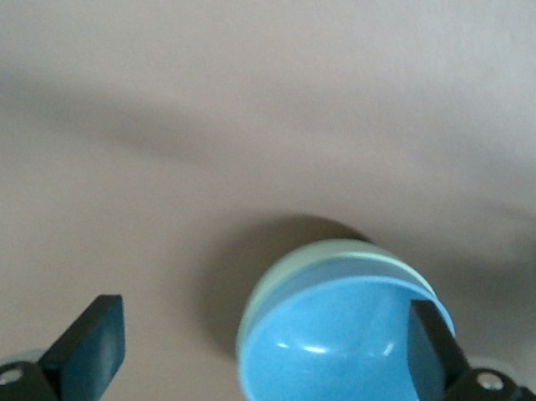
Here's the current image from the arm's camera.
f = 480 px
> To aim the TCP right at the blue bowl @ (x=322, y=354), is that up or down in the image? Tell me briefly.
Shift down, then it points at the blue bowl @ (x=322, y=354).
> How much does the wrist need to advance for the fingertips to be even with the blue bowl @ (x=322, y=354) (mm)? Tell me briefly.
Approximately 174 mm.
> how much to nudge the hand left or right for the blue bowl @ (x=322, y=354)
Use mm. Tell me briefly.
My estimate is 28 mm to the right.
